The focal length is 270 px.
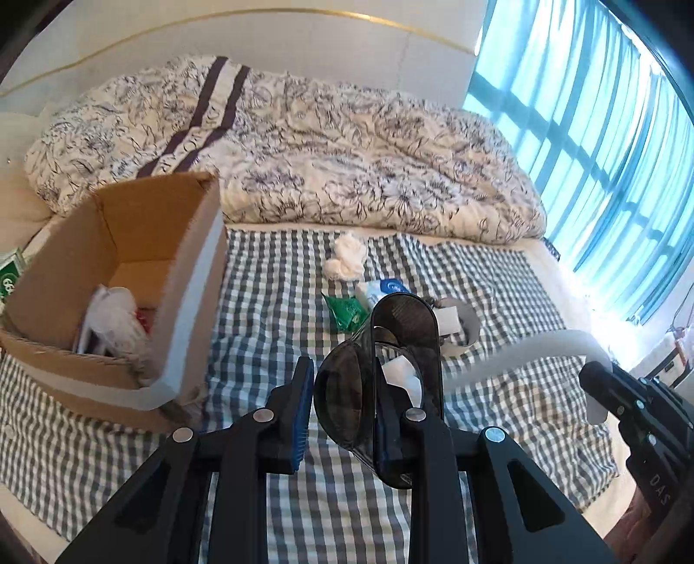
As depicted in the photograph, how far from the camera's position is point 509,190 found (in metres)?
0.507

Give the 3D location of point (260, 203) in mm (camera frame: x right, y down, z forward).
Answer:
(-134, -166, 439)

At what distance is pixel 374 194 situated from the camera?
0.460 metres

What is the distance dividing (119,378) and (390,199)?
0.472 m

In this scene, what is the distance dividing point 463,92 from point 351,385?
1.355 metres

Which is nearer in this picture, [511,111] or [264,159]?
[264,159]

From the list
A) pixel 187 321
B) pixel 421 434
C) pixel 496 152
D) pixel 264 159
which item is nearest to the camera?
pixel 421 434

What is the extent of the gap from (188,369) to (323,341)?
0.168 meters

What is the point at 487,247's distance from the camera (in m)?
0.499

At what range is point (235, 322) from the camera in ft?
1.038

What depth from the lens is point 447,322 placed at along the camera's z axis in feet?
0.971

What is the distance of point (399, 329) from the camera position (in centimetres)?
11.0

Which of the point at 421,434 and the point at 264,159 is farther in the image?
the point at 264,159

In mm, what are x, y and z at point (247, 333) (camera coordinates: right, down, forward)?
(-107, 43, 306)

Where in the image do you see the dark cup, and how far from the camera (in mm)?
(382, 390), 93 mm

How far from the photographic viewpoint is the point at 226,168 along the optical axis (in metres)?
0.460

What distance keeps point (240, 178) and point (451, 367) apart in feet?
1.549

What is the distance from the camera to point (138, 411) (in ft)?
0.471
